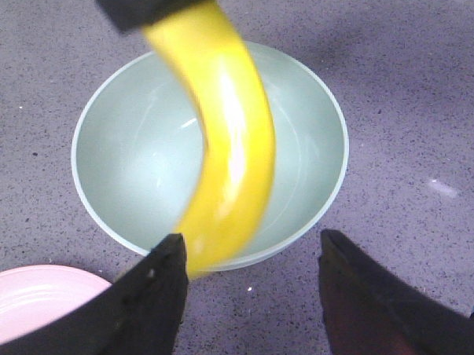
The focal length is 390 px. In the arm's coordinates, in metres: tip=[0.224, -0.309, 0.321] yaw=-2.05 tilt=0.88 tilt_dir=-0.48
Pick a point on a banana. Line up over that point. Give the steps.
Banana: at (236, 151)
Going straight down, the gripper lands at: (238, 346)
Error right in the image ≈ -0.006 m
Error up in the image ≈ 0.060 m
Image right, in the arm's axes = (cos(yaw), sin(yaw)) = (cos(-2.05), sin(-2.05)) = (-0.461, -0.887)
Image up, in the arm's axes = (-sin(yaw), cos(yaw)) = (0.887, -0.461)
Move = error right × image right + error up × image up = -0.006 × (-0.461, -0.887) + 0.060 × (0.887, -0.461) = (0.056, -0.022) m
Target = tip + move = (0.224, -0.309) + (0.056, -0.022) = (0.280, -0.331) m
Distance to move = √(0.056² + (-0.022)²) = 0.060 m
Already lined up (within 0.02 m)? 0.060 ≥ 0.02, so no
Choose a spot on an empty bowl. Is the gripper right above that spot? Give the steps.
Empty bowl: at (126, 151)
Going straight down, the gripper lands at: (238, 346)
Error right in the image ≈ -0.097 m
Error up in the image ≈ 0.138 m
Image right, in the arm's axes = (cos(yaw), sin(yaw)) = (cos(-2.05), sin(-2.05)) = (-0.461, -0.887)
Image up, in the arm's axes = (-sin(yaw), cos(yaw)) = (0.887, -0.461)
Move = error right × image right + error up × image up = -0.097 × (-0.461, -0.887) + 0.138 × (0.887, -0.461) = (0.167, 0.022) m
Target = tip + move = (0.224, -0.309) + (0.167, 0.022) = (0.391, -0.287) m
Distance to move = √(0.167² + 0.022²) = 0.168 m
Lined up (within 0.02 m)? 0.168 ≥ 0.02, so no
